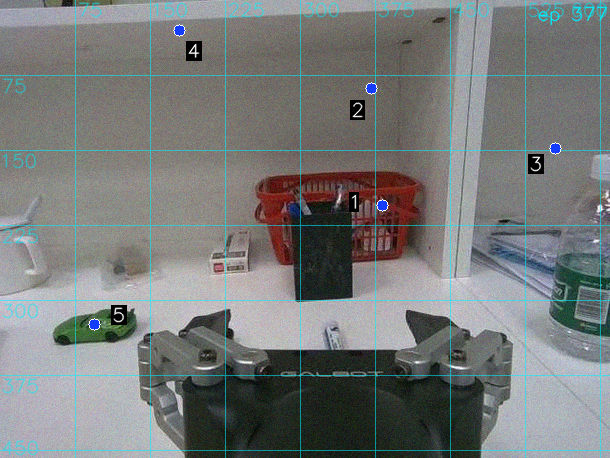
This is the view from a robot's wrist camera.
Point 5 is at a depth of 39.1 centimeters.
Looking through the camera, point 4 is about 44.7 centimeters away.
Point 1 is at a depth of 52.9 centimeters.
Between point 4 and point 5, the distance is 35.4 centimeters.
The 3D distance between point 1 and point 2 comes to 25.4 centimeters.
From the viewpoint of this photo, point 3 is 69.8 centimeters away.
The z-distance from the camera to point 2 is 65.9 centimeters.
